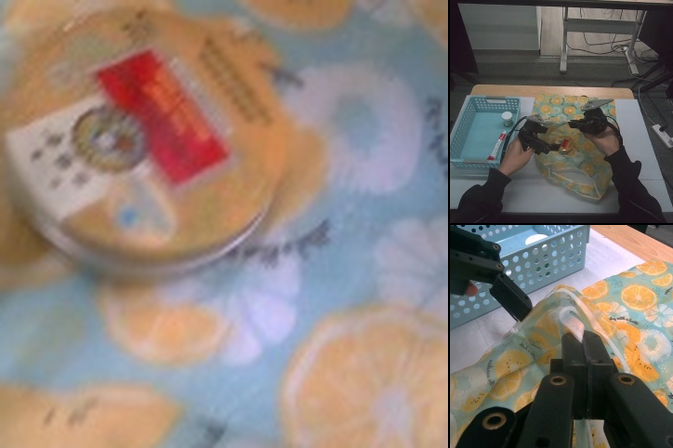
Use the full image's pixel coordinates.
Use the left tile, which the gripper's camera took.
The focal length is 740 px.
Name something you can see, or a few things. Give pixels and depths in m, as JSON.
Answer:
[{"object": "round tin", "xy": [151, 164], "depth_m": 0.173}]

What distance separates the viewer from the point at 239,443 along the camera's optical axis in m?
0.177

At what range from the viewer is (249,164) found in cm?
18.2

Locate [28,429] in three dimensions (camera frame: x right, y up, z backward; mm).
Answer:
(-42, -44, -164)

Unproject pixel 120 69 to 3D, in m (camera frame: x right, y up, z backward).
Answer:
(-0.026, 0.039, -0.182)

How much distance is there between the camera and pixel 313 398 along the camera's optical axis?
18.5 centimetres

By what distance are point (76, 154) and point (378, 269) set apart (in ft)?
0.289

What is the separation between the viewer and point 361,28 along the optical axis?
0.789 feet

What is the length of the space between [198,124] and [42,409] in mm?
75

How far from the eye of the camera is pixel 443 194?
0.719 feet

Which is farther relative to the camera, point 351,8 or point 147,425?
point 351,8

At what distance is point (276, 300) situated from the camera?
0.633ft

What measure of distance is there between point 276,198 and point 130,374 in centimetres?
6.2

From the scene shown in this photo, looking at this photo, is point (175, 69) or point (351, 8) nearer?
point (175, 69)

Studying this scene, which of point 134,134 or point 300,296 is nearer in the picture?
point 134,134

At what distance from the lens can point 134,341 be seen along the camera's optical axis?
17.9 centimetres

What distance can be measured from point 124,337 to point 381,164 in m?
0.093

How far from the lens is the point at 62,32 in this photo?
18.3cm
